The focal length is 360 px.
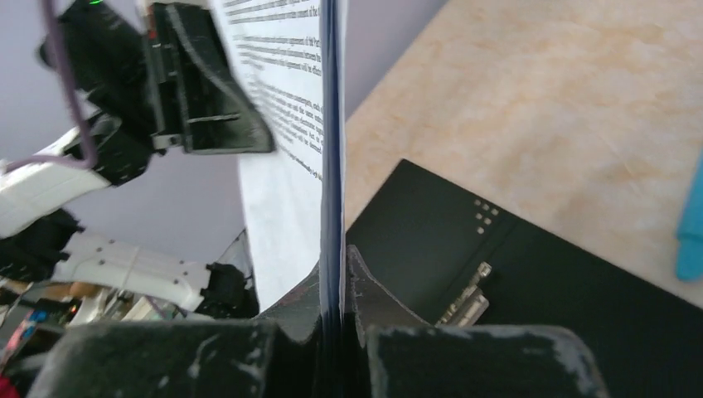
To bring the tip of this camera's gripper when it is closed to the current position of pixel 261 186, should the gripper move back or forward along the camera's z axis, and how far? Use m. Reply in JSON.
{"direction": "forward", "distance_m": 0.091}

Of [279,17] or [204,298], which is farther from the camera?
[204,298]

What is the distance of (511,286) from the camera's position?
397 mm

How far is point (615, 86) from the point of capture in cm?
43.1

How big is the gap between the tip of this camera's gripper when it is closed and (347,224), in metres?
0.50

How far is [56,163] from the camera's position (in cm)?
35.0

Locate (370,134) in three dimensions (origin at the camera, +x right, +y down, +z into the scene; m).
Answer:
(0.038, -0.138, 0.745)

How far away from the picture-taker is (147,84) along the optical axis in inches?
11.94

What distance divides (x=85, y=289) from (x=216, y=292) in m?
1.16

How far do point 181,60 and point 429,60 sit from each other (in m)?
0.59

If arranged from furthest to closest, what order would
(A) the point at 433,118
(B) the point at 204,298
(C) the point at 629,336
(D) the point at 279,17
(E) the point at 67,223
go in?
(A) the point at 433,118 > (B) the point at 204,298 > (E) the point at 67,223 > (C) the point at 629,336 > (D) the point at 279,17

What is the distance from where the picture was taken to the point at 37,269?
44.6cm

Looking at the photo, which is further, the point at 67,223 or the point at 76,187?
the point at 67,223

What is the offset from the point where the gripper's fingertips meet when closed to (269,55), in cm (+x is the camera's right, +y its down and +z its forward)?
(-3.7, -9.3, 2.9)

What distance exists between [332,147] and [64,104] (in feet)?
2.55

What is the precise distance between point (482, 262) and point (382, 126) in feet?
1.25

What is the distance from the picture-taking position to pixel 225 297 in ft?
1.89

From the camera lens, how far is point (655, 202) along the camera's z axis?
0.34 m

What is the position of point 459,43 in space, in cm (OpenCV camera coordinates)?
(20.9, -30.6, 69.0)

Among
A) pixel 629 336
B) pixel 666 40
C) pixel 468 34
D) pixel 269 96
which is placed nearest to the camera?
pixel 269 96

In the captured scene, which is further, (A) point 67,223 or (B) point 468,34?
(B) point 468,34

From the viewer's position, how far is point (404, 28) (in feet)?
2.74

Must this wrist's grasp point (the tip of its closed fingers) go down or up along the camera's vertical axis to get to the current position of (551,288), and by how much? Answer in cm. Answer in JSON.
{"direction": "down", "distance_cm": 6.9}

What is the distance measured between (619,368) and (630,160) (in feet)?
0.70

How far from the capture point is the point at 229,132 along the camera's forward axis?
0.24 metres

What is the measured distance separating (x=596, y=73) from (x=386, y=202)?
0.34 metres

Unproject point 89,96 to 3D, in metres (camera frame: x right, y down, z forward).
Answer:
(-0.224, -0.090, 0.303)
